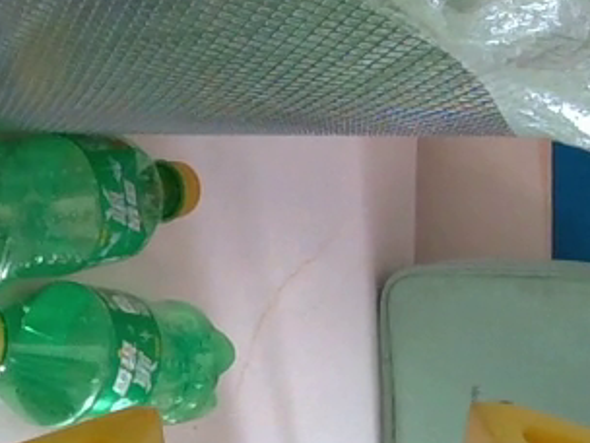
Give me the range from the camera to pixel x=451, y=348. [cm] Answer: 67.6 cm
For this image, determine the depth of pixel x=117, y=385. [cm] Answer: 32.8 cm
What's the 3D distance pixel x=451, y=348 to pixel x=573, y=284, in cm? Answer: 12.1 cm
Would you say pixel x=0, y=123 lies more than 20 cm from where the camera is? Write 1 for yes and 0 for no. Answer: 1
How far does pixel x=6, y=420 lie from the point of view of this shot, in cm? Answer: 35.2 cm
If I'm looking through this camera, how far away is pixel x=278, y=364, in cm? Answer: 56.0 cm
